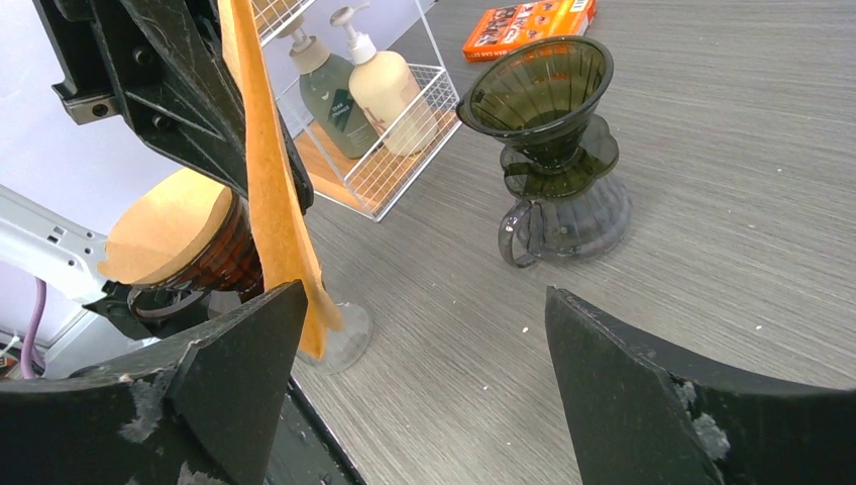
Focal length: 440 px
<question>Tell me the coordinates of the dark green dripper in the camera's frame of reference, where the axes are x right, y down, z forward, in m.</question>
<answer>0.079, -0.114, 0.357</answer>
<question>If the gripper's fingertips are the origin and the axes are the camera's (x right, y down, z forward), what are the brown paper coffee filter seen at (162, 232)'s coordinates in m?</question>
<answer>-0.185, -0.025, 0.154</answer>
